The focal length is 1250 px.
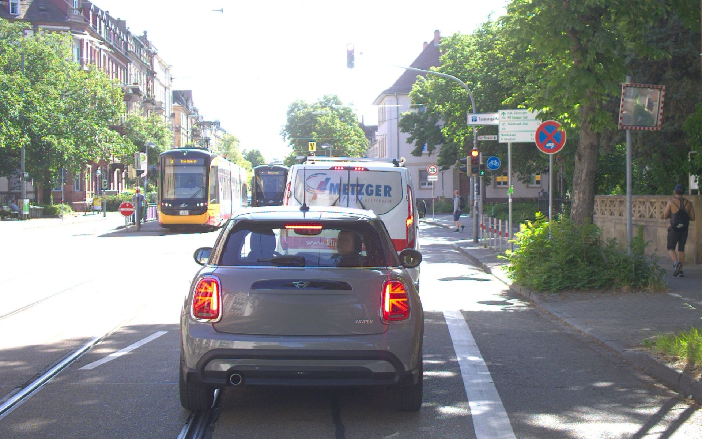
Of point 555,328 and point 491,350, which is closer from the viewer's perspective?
point 491,350

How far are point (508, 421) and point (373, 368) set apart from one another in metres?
1.13

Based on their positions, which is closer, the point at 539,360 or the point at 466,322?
the point at 539,360

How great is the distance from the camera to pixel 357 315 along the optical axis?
8.31 meters

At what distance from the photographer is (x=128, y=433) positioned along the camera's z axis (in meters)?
8.05

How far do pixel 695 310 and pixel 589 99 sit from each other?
534 cm

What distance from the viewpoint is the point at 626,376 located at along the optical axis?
11.3 m

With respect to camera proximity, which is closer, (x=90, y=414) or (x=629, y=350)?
(x=90, y=414)

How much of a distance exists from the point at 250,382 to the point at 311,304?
654 mm

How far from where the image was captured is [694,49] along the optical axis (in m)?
23.8

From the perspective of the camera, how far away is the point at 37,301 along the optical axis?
59.1 ft

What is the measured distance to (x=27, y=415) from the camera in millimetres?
8740

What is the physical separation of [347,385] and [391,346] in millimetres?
381

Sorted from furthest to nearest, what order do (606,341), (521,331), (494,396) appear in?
(521,331), (606,341), (494,396)

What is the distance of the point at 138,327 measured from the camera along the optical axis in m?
14.5

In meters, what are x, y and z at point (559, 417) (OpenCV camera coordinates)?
(1.50, 1.44, 8.92)

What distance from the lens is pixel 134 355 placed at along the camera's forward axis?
12037 mm

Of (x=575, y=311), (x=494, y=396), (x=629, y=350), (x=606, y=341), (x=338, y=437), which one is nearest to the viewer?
(x=338, y=437)

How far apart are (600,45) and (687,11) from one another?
87.7 inches

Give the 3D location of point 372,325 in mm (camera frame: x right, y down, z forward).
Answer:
(160, 731, 8333)

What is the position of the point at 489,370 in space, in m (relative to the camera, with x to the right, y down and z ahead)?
(1.26, 1.39, 11.27)

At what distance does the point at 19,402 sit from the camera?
30.8 feet

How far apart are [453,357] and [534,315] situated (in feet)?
17.5
